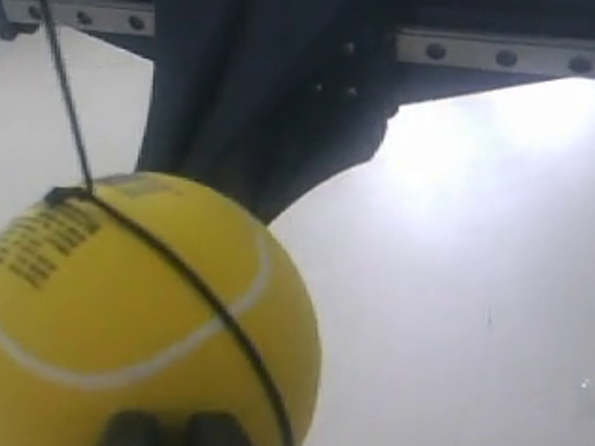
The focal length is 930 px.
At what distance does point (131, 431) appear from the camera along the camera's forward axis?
0.101 metres

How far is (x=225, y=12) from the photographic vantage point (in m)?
0.186

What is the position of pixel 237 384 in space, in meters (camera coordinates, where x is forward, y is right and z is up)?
(0.125, -0.008, -0.022)

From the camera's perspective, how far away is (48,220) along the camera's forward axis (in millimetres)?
130

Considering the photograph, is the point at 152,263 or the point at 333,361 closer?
the point at 152,263

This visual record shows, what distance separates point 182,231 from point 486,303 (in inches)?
14.43

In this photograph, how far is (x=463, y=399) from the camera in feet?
1.386

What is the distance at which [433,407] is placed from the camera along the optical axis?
1.382 ft

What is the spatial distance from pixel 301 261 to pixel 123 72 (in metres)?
0.379

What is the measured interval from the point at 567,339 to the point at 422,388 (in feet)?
0.234

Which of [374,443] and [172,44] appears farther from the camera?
[374,443]

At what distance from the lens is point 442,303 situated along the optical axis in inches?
19.02

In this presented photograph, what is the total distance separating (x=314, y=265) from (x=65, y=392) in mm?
413

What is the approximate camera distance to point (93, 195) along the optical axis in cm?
13.2

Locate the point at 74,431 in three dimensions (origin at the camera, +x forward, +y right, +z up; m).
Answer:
(0.120, -0.029, -0.028)

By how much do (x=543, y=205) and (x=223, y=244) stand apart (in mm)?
439

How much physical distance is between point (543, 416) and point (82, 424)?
0.322 meters

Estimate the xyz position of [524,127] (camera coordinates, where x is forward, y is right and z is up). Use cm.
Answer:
(62.6, 14.3, 6.0)

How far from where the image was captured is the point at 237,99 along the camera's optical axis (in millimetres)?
184

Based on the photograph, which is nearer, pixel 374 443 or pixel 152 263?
pixel 152 263

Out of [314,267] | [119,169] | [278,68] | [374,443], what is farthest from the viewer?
[119,169]

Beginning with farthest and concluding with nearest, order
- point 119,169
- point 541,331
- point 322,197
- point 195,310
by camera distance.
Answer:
point 119,169
point 322,197
point 541,331
point 195,310

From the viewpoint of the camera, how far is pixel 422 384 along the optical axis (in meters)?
0.434
